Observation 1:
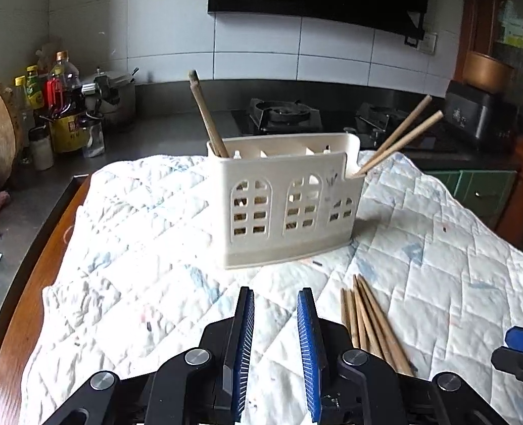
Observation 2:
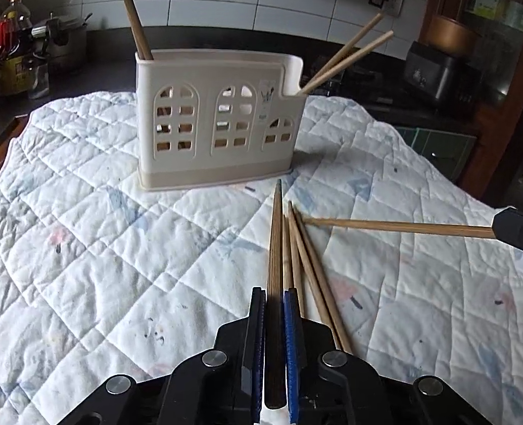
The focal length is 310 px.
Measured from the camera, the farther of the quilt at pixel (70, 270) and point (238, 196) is point (238, 196).
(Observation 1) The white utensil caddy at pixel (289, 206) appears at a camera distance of 35.1 centimeters.
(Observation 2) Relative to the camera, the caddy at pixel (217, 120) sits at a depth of 30.6 centimeters.
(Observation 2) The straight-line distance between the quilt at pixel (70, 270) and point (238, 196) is 19.3 centimeters.
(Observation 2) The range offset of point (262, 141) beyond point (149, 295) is 12.7 centimeters.
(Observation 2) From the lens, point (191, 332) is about 20.6 centimeters away.
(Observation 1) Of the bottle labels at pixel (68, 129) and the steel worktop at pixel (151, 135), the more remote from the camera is the steel worktop.
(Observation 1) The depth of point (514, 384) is 21.2 centimeters.
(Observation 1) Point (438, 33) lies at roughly 111.9 centimeters from the camera.
